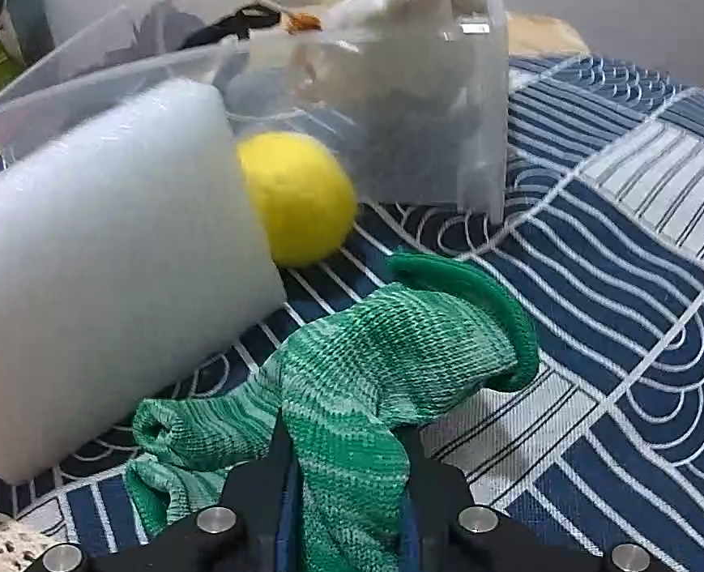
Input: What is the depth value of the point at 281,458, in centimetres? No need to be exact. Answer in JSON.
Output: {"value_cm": 9}
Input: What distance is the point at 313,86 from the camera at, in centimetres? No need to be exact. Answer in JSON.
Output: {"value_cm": 16}
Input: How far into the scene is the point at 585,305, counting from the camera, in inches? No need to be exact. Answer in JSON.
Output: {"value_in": 6}
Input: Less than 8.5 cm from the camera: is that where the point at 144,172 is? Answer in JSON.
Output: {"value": false}
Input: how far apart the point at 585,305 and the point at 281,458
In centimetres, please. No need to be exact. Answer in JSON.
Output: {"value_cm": 11}
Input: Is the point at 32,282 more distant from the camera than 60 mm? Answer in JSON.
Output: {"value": true}
